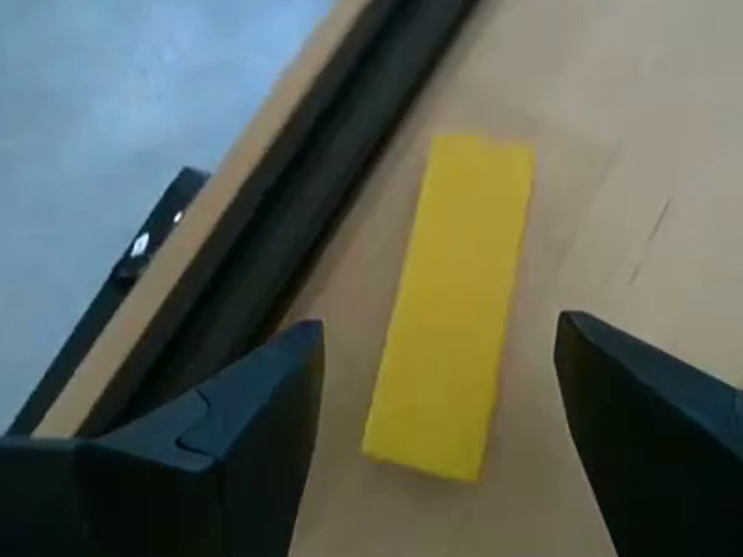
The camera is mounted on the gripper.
How far should the jaws open to grab the yellow block? Give it in millimetres.
25 mm
how long is the yellow block
Give it in millimetres.
78 mm
